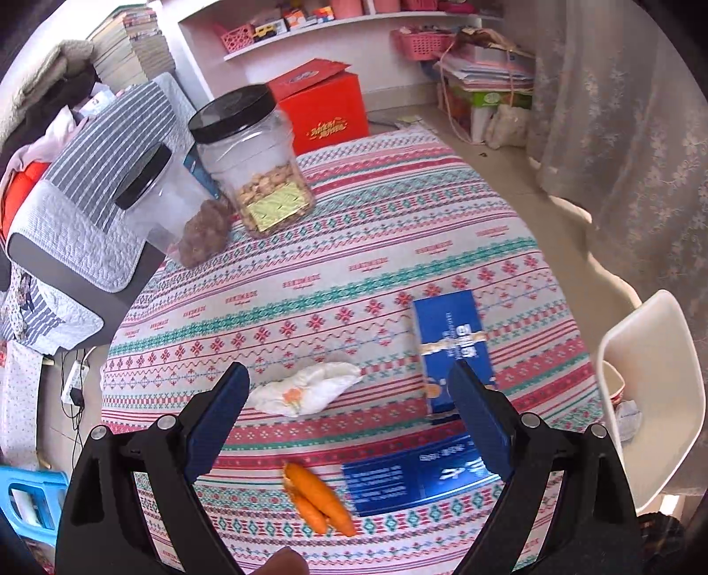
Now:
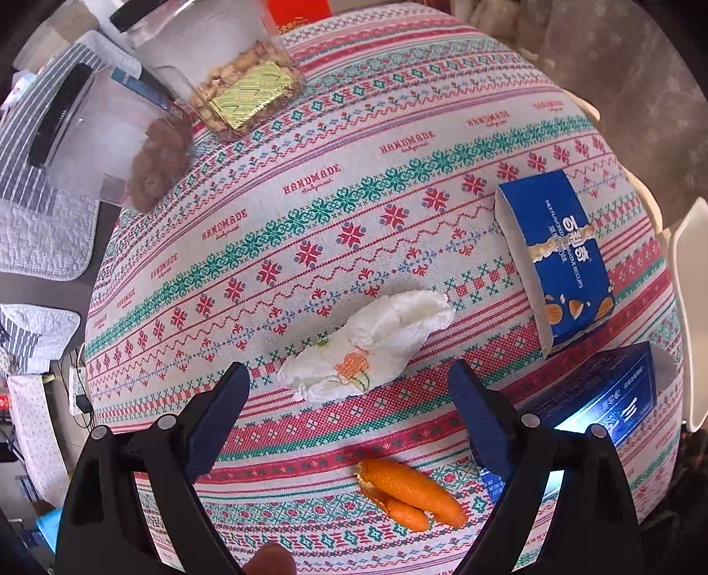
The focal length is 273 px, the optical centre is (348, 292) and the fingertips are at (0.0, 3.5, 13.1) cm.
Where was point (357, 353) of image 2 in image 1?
[296, 389]
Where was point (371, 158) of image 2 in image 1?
[341, 273]
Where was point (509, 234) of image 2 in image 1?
[418, 335]
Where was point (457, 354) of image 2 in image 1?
[365, 408]
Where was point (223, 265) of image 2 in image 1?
[235, 323]
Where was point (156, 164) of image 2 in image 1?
[203, 237]
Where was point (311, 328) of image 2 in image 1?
[278, 374]
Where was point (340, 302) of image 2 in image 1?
[299, 362]
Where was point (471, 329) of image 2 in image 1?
[377, 394]
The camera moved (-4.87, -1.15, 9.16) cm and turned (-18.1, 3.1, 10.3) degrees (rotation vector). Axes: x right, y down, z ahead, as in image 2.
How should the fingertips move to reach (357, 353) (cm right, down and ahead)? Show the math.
Same point in image 1: (296, 389)
Lens distortion: small
Corrected for the turn = (296, 389) rotated by (18.1, -3.1, -10.3) degrees = (294, 308)
Disparity in x = 294 - 357 = -63 px
Pixels from centre = 294 - 348 = -54 px
Depth = (focal length × move right - pixels from centre × move ahead) / disparity = (273 × (-4.87) - (-54) × 9.16) / (-63) = (-1329.51 - (-494.64)) / (-63) = -834.87 / (-63) = 13.3 cm
Right of the camera = (x - centre x) × depth / focal length = (357 - 348) × 13.3 / 273 = 0.4 cm
Down from the camera = (y - centre y) × depth / focal length = (353 - 292) × 13.3 / 273 = 3.0 cm
Offset = (right, down, depth) - fingertips = (0.4, 3.0, 13.3) - (0.0, 3.5, 13.1) = (0.4, -0.5, 0.2) cm
Between the fingers? yes
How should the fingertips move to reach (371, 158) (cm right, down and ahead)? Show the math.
Same point in image 1: (341, 273)
Lens distortion: small
Corrected for the turn = (341, 273) rotated by (18.1, -3.1, -10.3) degrees = (313, 185)
Disparity in x = 313 - 371 = -58 px
Pixels from centre = 313 - 348 = -35 px
Depth = (focal length × move right - pixels from centre × move ahead) / disparity = (273 × (-4.87) - (-35) × 9.16) / (-58) = (-1329.51 - (-320.6)) / (-58) = -1008.91 / (-58) = 17.4 cm
Right of the camera ≈ 1.6 cm
Down from the camera ≈ -9.4 cm
Offset = (right, down, depth) - fingertips = (1.6, -9.4, 17.4) - (0.0, 3.5, 13.1) = (1.6, -12.9, 4.3) cm
Between the fingers? no
